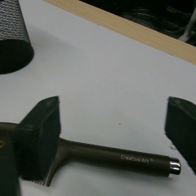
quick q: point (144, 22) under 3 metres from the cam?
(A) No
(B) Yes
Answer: B
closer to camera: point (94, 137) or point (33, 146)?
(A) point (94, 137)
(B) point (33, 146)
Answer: B
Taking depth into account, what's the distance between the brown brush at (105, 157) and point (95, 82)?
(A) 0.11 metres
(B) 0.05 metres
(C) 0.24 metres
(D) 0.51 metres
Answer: A
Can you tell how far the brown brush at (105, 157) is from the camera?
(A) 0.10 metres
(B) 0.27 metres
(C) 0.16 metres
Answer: C
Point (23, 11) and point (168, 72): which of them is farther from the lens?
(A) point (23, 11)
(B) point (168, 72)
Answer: A
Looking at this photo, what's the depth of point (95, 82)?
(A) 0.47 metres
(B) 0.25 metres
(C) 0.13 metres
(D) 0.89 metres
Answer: B
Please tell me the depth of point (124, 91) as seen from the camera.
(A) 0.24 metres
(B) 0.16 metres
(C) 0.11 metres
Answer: A
